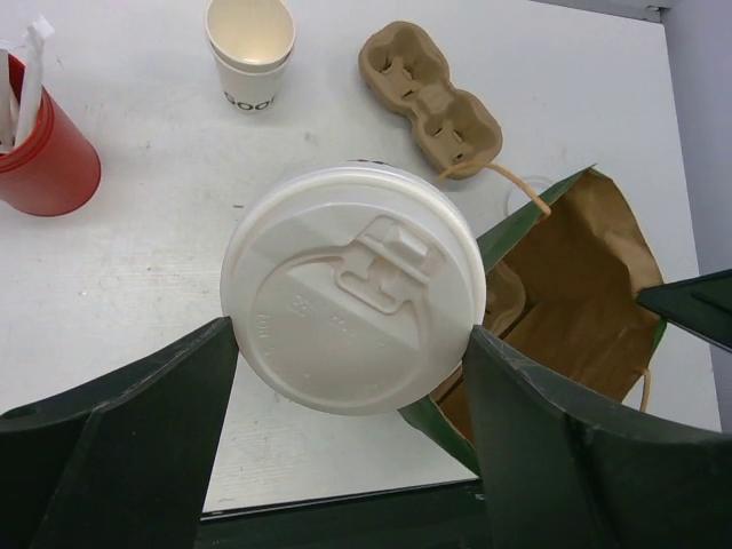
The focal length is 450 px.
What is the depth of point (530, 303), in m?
0.54
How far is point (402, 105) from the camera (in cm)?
55.7
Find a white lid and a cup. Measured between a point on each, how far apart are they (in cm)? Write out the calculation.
White lid: pixel (355, 275), depth ≈ 13.6 cm
Cup: pixel (249, 33), depth ≈ 44.8 cm
Gap across the image ≈ 27.0 cm
Depth gap = 44.8 − 13.6 = 31.2 cm
Total distance = √(gap across the image² + depth gap²) = √(27.0² + 31.2²) = 41.3 cm
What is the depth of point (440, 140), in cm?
60.8
